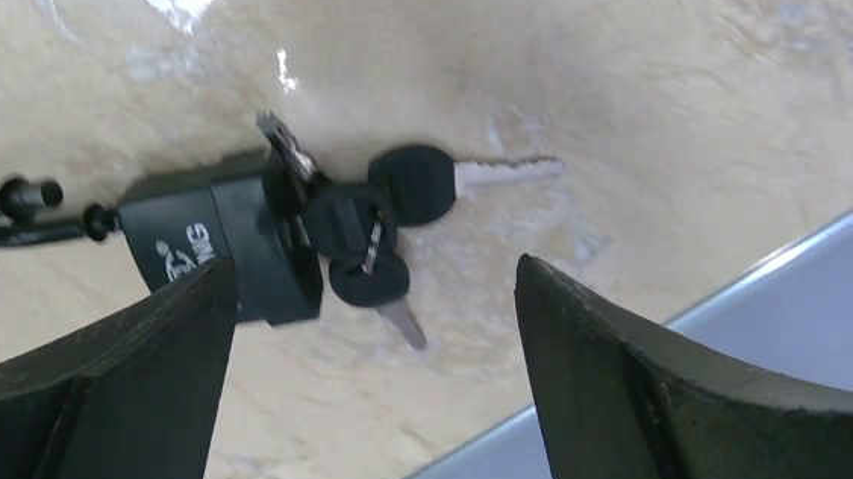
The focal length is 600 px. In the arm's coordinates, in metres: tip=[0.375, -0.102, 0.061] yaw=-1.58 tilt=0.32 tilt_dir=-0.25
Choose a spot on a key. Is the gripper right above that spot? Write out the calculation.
Key: pixel (423, 182)
Where the gripper would land: (367, 200)
Gap right in the image ~ 0.018 m
Gap up in the image ~ 0.000 m
Image right, in the arm's axes = (cos(yaw), sin(yaw)) = (cos(-1.58), sin(-1.58)) = (-0.009, -1.000)
Image up, in the arm's axes = (-sin(yaw), cos(yaw)) = (1.000, -0.009)
Move = gap right * image right + gap up * image up = 0.018 * (-0.009, -1.000) + 0.000 * (1.000, -0.009) = (0.000, -0.018) m
New position = tip + move = (0.375, -0.102) + (0.000, -0.018) = (0.375, -0.120) m
Distance to move = sqrt(0.000**2 + (-0.018)**2) = 0.018 m
Lined up (within 0.02 m)? 0.018 < 0.02, so yes
